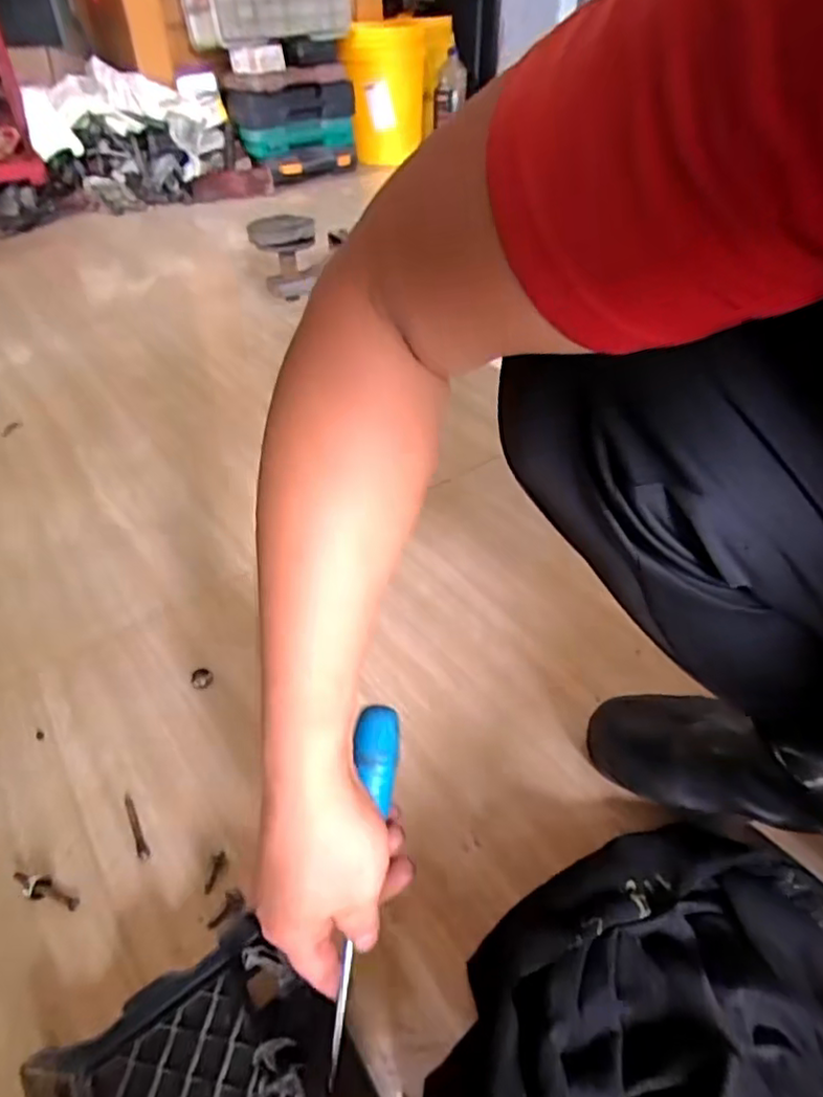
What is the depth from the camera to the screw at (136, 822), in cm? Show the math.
Opposite edges: (127, 793), (144, 860)
True span parallel to the image plane ≈ 5.4 cm
Apparent span = √((144 - 127)² + (860 - 793)²) = 69 px
Focal length ≈ 650 px
Distance = focal length × true span / apparent span = 650 × 5.4 / 69 = 50.9 cm
